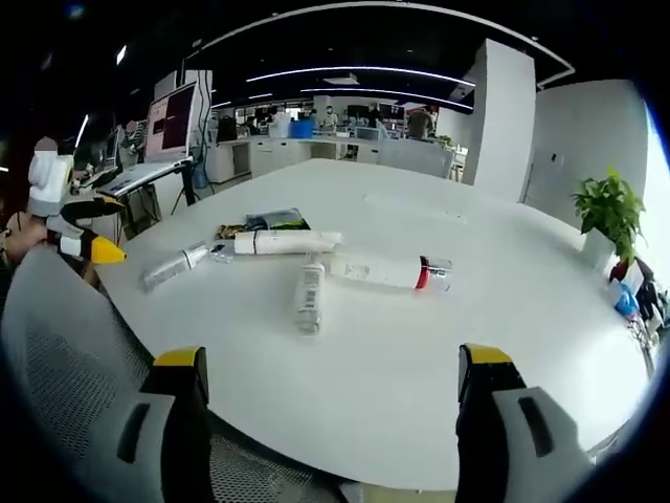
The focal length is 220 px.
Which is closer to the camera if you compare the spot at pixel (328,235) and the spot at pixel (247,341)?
It's the spot at pixel (247,341).

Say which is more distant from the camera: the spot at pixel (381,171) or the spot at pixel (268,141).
The more distant is the spot at pixel (268,141).

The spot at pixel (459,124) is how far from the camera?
Looks like 3542 millimeters.

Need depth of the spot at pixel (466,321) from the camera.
About 231 millimeters.

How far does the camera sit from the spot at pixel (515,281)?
295 millimeters from the camera.

